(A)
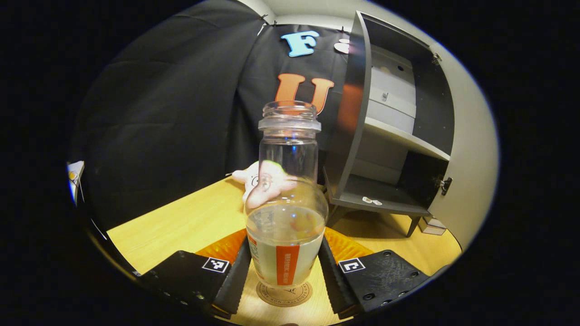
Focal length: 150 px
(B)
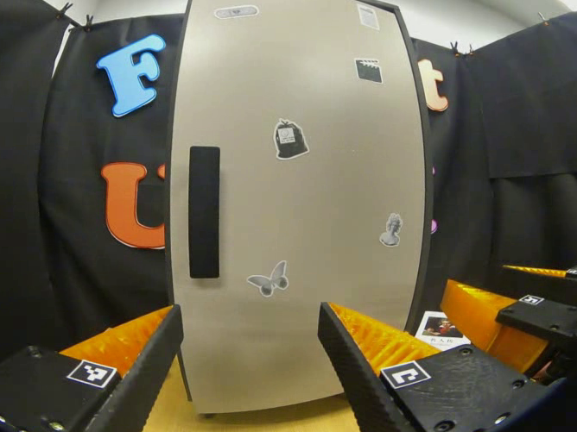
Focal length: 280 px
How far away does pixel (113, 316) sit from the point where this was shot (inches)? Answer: 31.1
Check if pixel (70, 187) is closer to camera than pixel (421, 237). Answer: No.
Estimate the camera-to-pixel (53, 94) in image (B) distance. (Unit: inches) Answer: 25.8
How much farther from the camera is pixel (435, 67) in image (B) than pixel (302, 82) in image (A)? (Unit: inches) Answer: 14.2
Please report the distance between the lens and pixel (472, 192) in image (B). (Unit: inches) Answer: 44.2
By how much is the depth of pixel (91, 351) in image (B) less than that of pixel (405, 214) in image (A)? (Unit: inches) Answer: 7.2
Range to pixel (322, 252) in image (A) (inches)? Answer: 3.8
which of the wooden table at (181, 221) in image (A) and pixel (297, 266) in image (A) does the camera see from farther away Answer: wooden table at (181, 221) in image (A)
